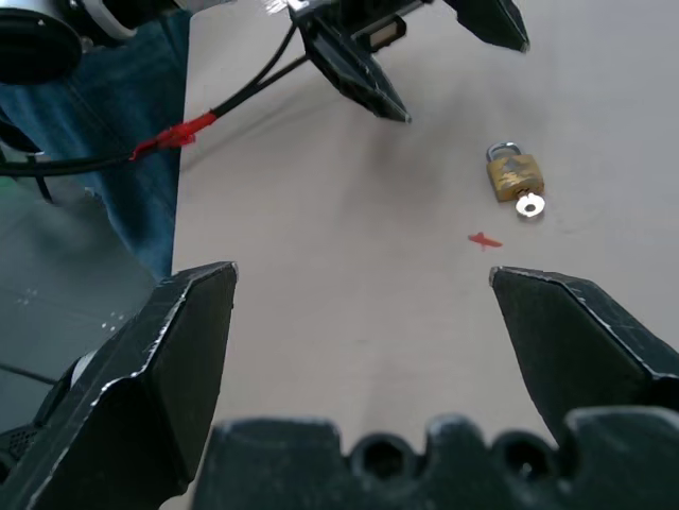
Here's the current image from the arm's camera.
**Question:** From where this photo was taken, how far away is the point at column 58, row 19? Answer in a sentence.
**Answer:** The depth is 10.5 in.

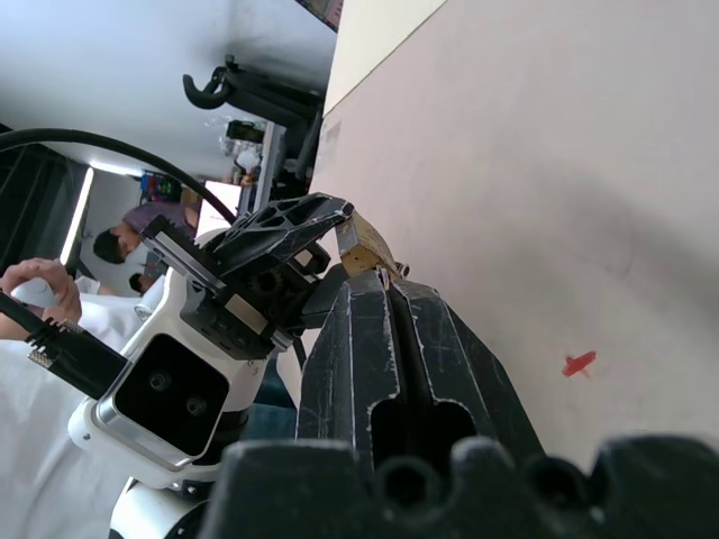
**Question:** From where this photo was taken, how far away is the point at column 283, row 222? Answer in a sentence.
**Answer:** The depth is 5.7 in.

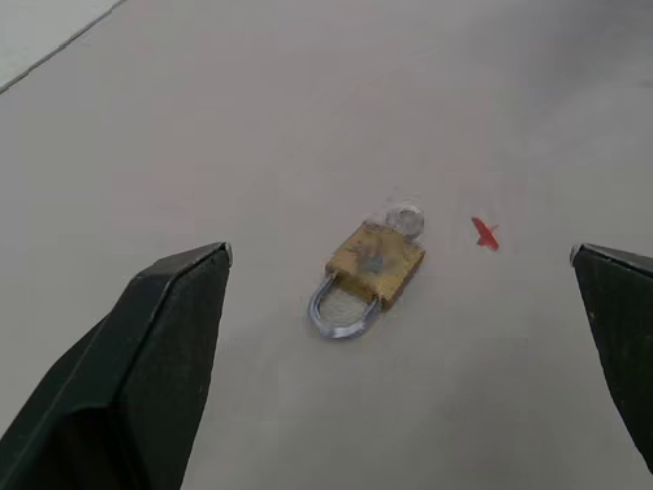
**Question:** From where this photo was taken, how far away is the point at column 619, row 389? Answer in a sentence.
**Answer:** The depth is 3.3 in.

